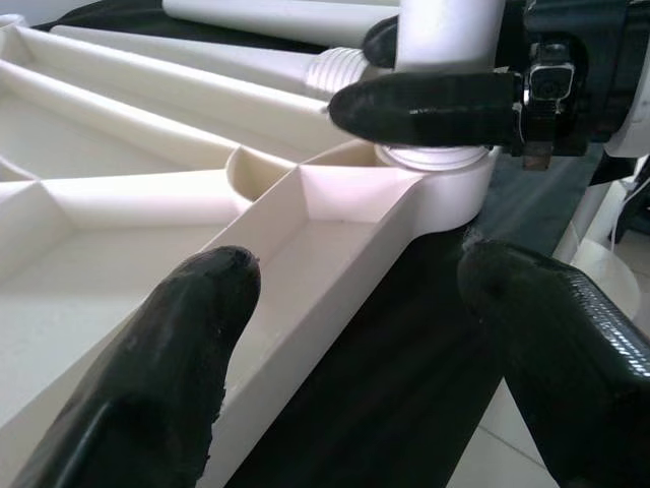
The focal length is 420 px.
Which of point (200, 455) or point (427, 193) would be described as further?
point (427, 193)

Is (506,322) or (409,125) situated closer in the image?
(506,322)

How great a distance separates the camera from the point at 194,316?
6.8 centimetres

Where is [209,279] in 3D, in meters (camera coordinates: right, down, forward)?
(-0.023, 0.007, 0.078)

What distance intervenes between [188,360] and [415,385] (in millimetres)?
111

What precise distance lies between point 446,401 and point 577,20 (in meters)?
0.130

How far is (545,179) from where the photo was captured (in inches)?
8.93

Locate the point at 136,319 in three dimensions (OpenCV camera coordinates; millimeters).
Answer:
(-31, 13, 66)

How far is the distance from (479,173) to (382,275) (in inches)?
2.51

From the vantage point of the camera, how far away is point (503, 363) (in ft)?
0.275

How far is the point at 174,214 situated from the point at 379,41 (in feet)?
0.423

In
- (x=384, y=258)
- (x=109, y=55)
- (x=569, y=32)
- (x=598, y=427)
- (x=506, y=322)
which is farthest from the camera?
(x=109, y=55)

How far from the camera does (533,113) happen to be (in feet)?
0.439

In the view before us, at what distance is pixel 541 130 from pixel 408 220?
0.066 metres

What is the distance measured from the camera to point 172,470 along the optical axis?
0.198 feet

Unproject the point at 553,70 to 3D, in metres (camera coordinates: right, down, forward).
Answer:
(0.068, -0.052, 0.123)

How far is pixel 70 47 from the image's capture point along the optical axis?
13.22 inches

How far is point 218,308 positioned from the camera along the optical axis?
0.076 m

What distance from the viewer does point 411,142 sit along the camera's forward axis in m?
0.155

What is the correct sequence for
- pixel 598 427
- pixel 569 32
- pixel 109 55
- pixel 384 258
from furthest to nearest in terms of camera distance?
pixel 109 55 → pixel 384 258 → pixel 569 32 → pixel 598 427

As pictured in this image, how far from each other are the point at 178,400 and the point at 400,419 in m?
0.105

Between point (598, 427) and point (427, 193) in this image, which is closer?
point (598, 427)

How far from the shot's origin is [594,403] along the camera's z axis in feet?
0.199
